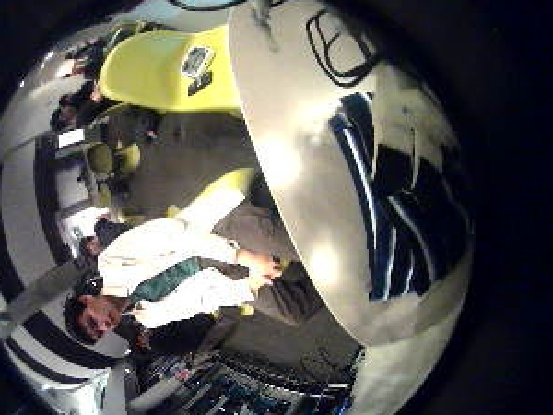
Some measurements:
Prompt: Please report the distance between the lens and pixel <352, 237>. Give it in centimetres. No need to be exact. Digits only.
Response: 14

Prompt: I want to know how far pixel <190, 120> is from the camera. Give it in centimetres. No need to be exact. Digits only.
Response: 97

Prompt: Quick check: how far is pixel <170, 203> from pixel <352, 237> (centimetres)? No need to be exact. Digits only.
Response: 183

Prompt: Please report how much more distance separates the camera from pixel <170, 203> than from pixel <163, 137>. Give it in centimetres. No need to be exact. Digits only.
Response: 26

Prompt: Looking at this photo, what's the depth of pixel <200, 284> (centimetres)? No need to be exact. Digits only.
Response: 44

